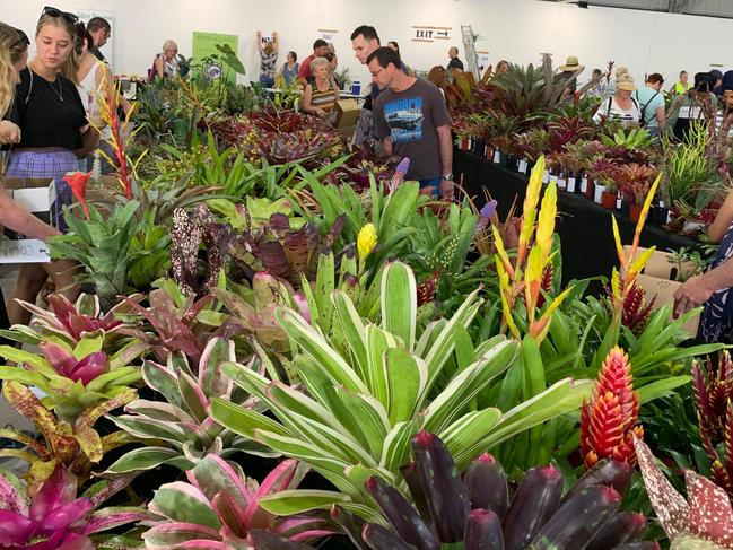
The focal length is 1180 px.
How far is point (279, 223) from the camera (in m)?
3.272
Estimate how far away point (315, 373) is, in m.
2.489
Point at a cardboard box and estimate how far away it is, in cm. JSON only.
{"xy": [664, 281], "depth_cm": 357.1}
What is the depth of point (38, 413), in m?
2.742
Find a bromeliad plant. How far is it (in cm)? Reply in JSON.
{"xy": [384, 394], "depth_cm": 247.0}
